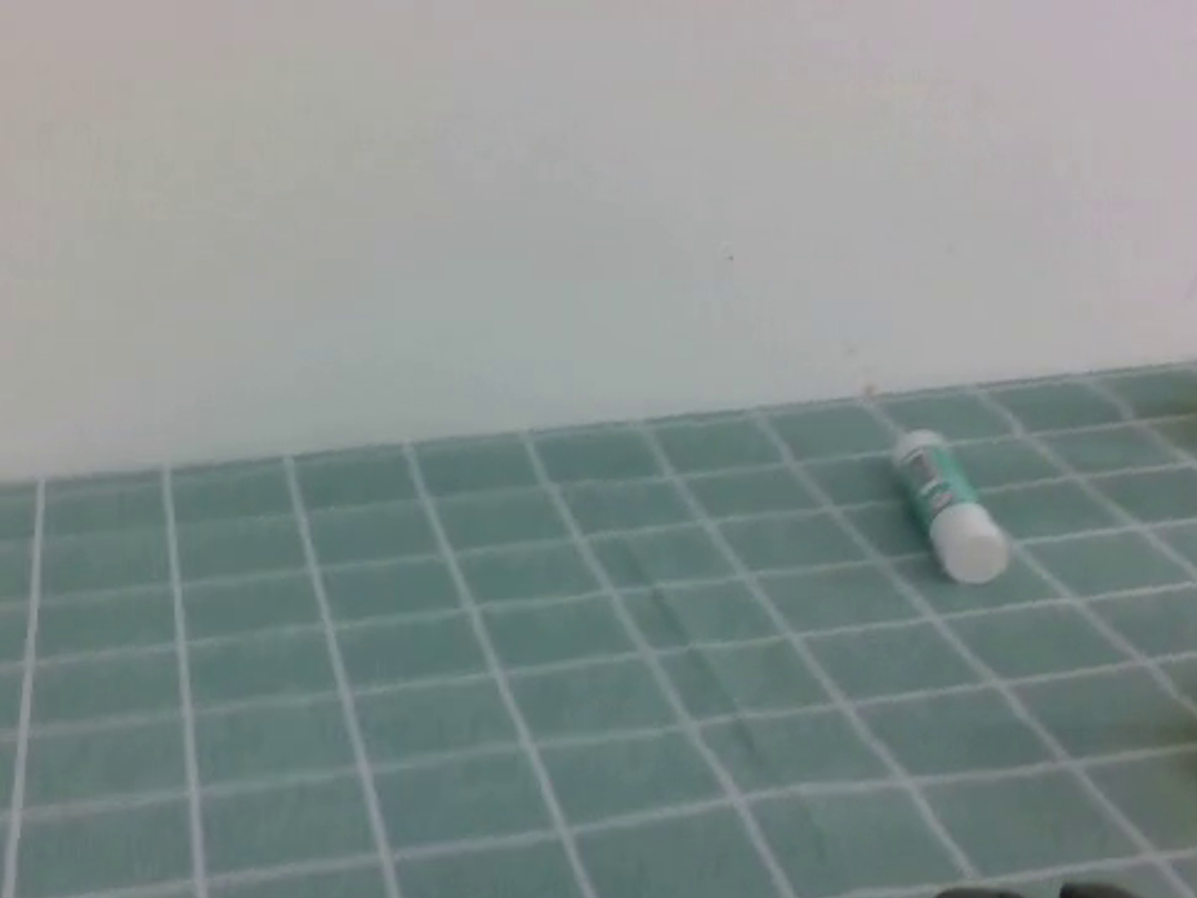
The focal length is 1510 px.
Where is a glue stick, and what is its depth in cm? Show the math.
Location: (966, 537)
Edges: (921, 521), (974, 493)
Size in the image = √((974 - 921)² + (521 - 493)²) = 60 px
True size ≈ 2.0 cm
Distance = focal length · true size / size in the image = 1510 · 2.0 / 60 = 50.3 cm
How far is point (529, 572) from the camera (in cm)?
54.6
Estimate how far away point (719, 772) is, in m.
0.439
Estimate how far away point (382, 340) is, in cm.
61.9
